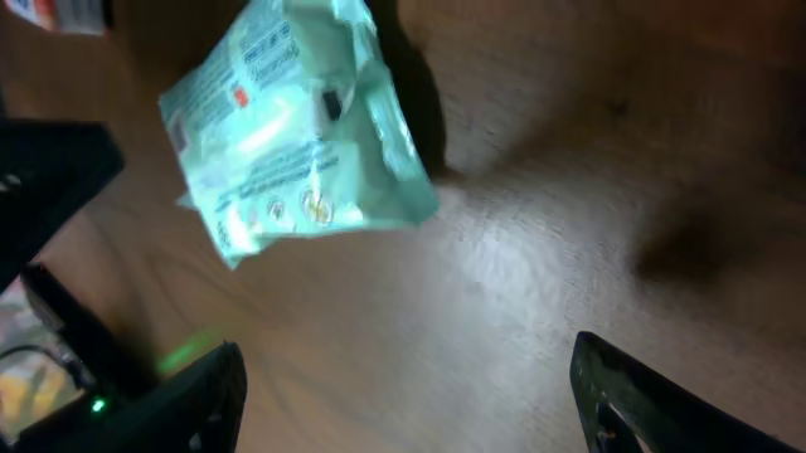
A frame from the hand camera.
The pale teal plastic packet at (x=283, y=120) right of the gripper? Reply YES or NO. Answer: NO.
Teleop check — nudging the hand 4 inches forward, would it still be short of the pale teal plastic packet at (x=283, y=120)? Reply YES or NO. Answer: NO.
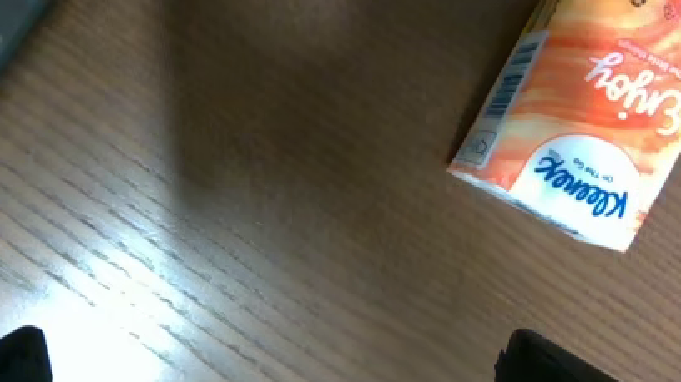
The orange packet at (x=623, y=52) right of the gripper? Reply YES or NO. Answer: YES.
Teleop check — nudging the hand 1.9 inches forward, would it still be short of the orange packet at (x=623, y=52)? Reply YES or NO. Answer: YES.
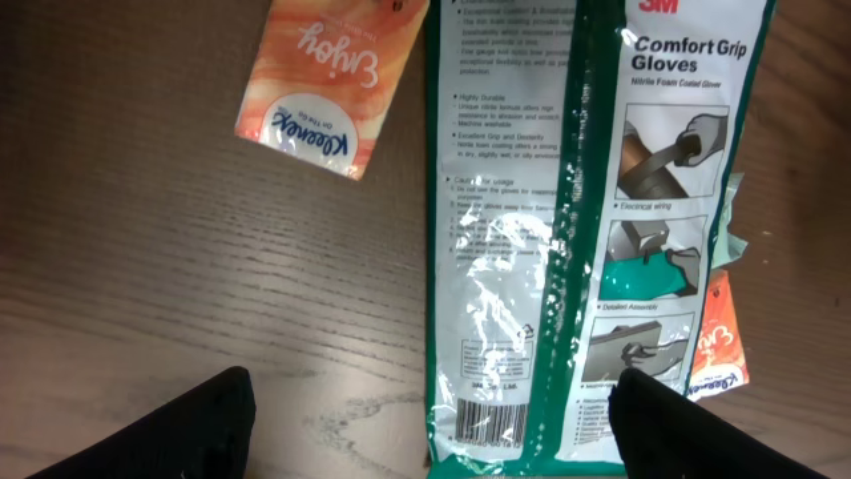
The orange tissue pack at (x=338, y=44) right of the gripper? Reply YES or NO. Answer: NO.
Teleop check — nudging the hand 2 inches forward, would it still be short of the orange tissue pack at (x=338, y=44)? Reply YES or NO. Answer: YES.
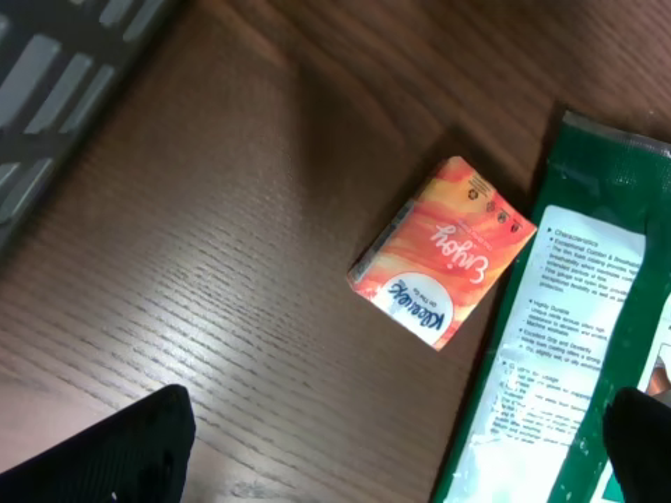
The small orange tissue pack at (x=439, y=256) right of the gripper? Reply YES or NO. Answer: YES.
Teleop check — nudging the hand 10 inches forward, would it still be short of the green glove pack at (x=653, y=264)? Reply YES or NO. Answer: NO.
